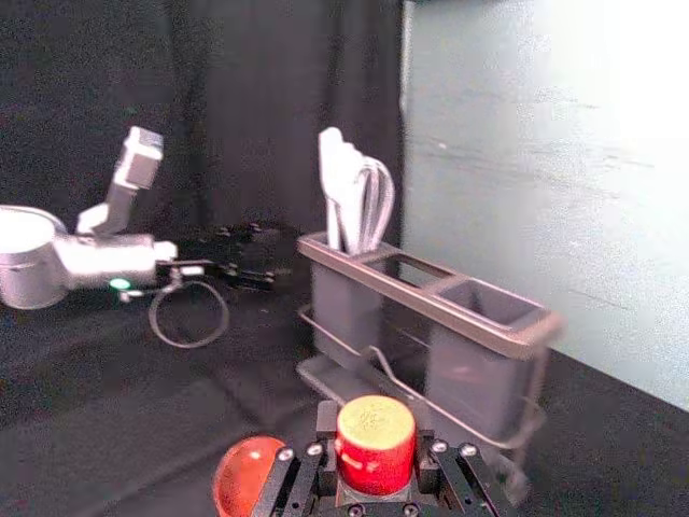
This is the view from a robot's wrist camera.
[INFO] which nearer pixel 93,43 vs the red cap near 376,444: the red cap near 376,444
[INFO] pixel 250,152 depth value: 91.3cm
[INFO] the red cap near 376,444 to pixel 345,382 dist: 33.6cm
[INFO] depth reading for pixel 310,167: 98.2cm
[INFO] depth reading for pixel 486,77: 81.8cm
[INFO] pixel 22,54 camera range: 66.4cm
